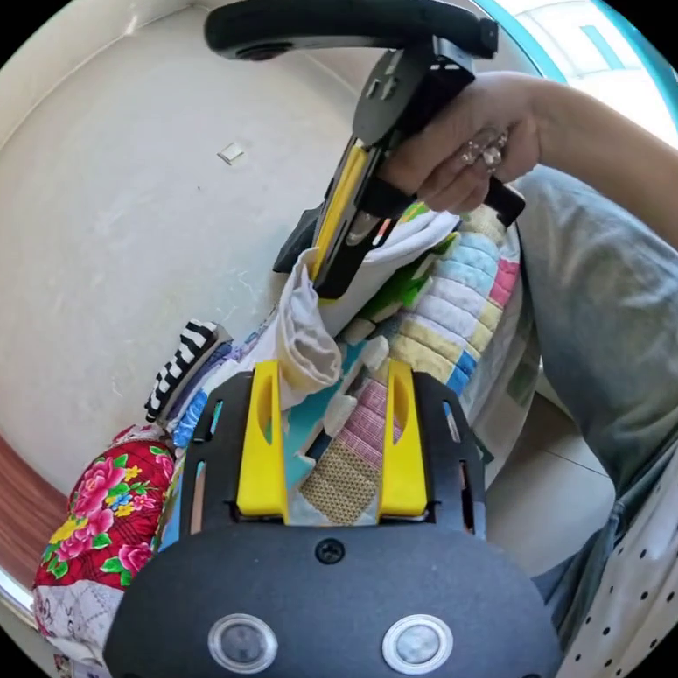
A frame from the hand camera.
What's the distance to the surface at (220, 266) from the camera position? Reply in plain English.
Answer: Looks like 46.7 in.
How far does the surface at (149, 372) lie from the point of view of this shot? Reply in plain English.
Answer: Around 42.2 in.
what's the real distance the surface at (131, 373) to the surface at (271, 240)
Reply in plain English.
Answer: Just about 41.5 in.
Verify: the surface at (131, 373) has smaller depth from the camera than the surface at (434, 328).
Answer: No
